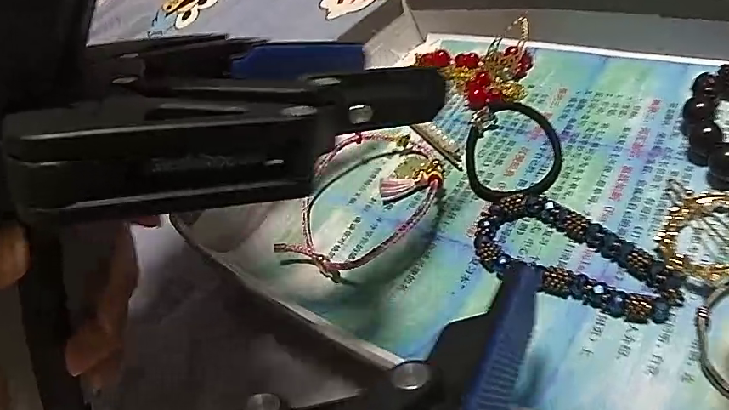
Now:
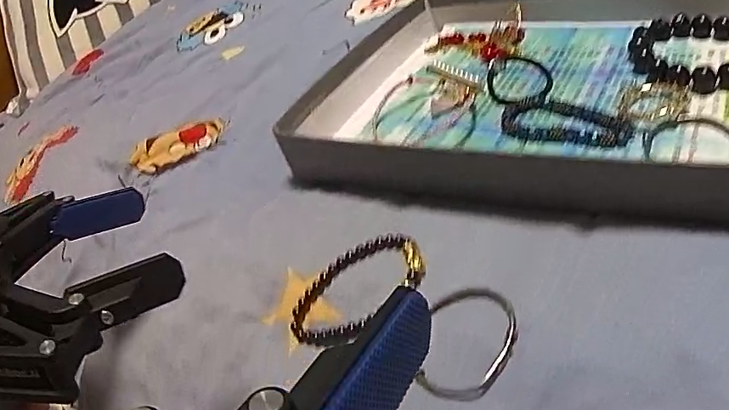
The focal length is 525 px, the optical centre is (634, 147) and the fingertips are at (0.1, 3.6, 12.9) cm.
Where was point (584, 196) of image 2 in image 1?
out of view
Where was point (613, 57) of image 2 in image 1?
[657, 121]
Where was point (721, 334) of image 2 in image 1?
out of view
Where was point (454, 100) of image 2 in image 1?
[416, 177]
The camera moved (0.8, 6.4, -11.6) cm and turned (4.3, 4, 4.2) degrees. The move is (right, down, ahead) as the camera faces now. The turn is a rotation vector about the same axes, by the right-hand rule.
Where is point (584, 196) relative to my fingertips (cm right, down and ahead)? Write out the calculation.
In image 1: out of view, so can't triangulate
Depth by eye ≈ 22.1 cm
Right of the camera = (x − centre x) × depth / focal length = (584 − 634) × 22.1 / 525 = -2.1 cm
Down from the camera = (y − centre y) × depth / focal length = (196 − 147) × 22.1 / 525 = 2.1 cm
Offset = (right, down, depth) − fingertips = (-2.1, 2.1, 22.1) − (0.1, 3.6, 12.9) = (-2.2, -1.5, 9.2) cm
Between the fingers? no
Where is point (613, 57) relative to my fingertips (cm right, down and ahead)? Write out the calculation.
In image 1: (657, 121)
Lens distortion: small
With the camera's turn undone = (657, 121) rotated by (-4.3, -4, -4.2) degrees = (620, 160)
Disparity in y = 160 − 57 = 103 px
Pixels from centre = 160 − 147 = 13 px
Depth = (focal length × move down − pixels from centre × move ahead) / disparity = (525 × 6.4 − 13 × (-11.6)) / 103 = (3360 − (-150.8)) / 103 = 3510.8 / 103 = 34.1 cm
Right of the camera = (x − centre x) × depth / focal length = (613 − 634) × 34.1 / 525 = -1.4 cm
Down from the camera = (y − centre y) × depth / focal length = (57 − 147) × 34.1 / 525 = -5.8 cm
Offset = (right, down, depth) − fingertips = (-1.4, -5.8, 34.1) − (0.1, 3.6, 12.9) = (-1.5, -9.4, 21.2) cm
Between the fingers? no
